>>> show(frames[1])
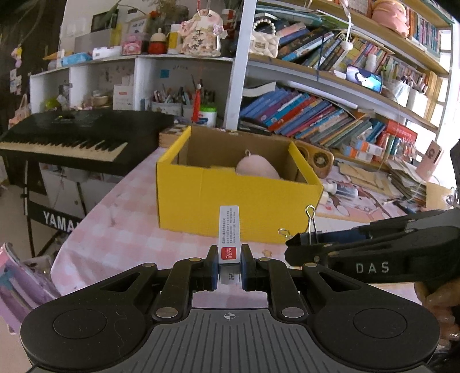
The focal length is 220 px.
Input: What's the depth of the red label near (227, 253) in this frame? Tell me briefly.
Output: 12.4 cm or so.
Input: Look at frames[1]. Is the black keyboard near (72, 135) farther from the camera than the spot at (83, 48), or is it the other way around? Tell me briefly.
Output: Probably the spot at (83, 48).
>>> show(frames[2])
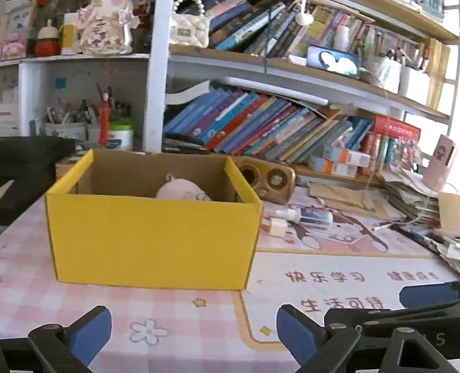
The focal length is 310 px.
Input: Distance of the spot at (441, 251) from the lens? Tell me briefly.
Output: Roughly 56.0 cm from the viewpoint.
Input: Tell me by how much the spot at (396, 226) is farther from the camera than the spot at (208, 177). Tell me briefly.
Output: Something like 14.6 cm.
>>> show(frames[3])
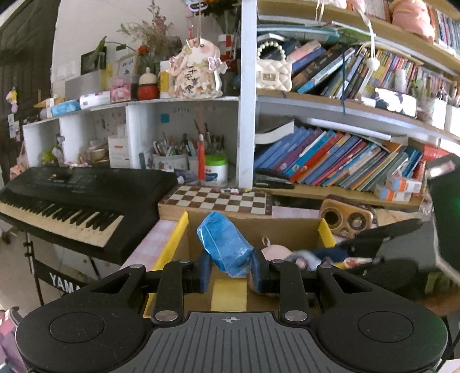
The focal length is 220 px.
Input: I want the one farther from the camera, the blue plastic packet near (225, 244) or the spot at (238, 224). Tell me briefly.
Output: That would be the spot at (238, 224).
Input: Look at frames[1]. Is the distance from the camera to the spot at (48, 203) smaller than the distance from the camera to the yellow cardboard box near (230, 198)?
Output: No
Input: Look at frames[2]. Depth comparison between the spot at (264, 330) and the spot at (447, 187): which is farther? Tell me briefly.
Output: My answer is the spot at (447, 187).
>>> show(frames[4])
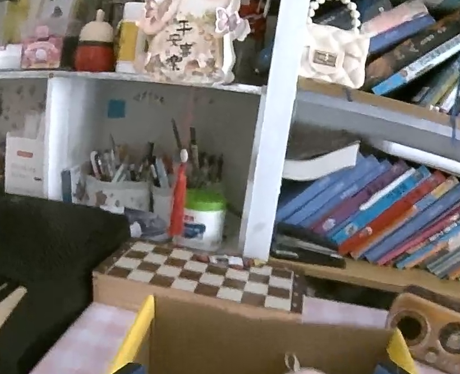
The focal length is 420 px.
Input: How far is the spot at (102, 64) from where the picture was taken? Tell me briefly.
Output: It's about 68.7 cm away.
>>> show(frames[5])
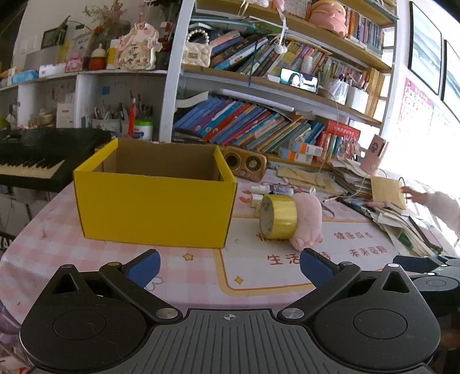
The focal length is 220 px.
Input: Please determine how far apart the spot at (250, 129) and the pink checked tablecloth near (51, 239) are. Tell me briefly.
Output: Roughly 76.5 cm in a straight line.
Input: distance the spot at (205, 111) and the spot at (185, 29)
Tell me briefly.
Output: That's roughly 32.9 cm.
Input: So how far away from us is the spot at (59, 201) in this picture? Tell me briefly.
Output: It's roughly 35.8 cm from the lens.
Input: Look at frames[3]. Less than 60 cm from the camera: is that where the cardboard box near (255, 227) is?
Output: Yes
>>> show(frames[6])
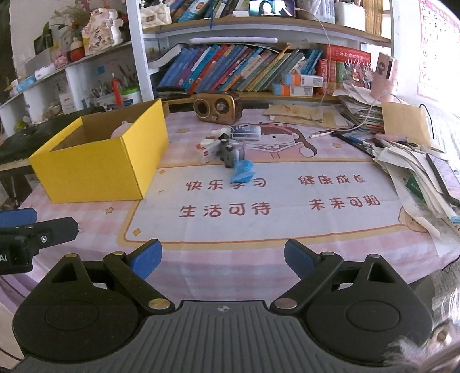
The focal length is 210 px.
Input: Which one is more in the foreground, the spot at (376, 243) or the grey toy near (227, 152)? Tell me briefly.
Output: Should be the spot at (376, 243).
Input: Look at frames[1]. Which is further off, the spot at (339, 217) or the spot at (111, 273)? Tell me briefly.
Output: The spot at (339, 217) is more distant.
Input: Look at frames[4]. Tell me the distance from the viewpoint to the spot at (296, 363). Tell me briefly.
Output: Around 35.6 cm.
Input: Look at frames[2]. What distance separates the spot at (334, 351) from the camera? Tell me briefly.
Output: 7.6 cm, roughly.
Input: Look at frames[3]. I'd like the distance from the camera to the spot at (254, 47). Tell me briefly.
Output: It's about 49.6 cm away.
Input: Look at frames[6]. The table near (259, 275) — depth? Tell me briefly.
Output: Somewhere near 22.9 cm.
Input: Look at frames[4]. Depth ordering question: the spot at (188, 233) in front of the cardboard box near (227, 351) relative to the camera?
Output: No
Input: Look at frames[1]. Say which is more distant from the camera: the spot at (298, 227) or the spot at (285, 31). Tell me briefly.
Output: The farther one is the spot at (285, 31).
